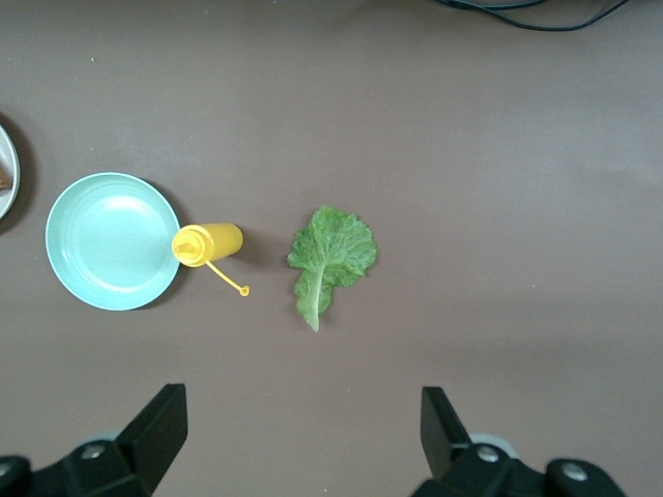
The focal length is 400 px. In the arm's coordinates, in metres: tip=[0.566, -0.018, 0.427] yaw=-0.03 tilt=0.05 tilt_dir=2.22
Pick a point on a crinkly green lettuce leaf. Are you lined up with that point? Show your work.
Crinkly green lettuce leaf: pixel (328, 256)
Spot straight below the gripper: (333, 270)
Offset right in the image ≈ -0.007 m
Offset up in the image ≈ 0.022 m
Image right, in the arm's axes = (cos(yaw), sin(yaw)) = (cos(-0.03), sin(-0.03)) = (1.000, -0.030)
Image up, in the arm's axes = (-sin(yaw), cos(yaw)) = (0.030, 1.000)
Move = offset right · image right + offset up · image up = -0.007 · (1.000, -0.030) + 0.022 · (0.030, 1.000) = (-0.006, 0.022) m
New position = tip + move = (0.566, -0.018) + (-0.006, 0.022) = (0.560, 0.004) m
Length of the move = √((-0.006)² + 0.022²) = 0.023 m
Lined up (within 0.02 m)? 0.023 ≥ 0.02, so no
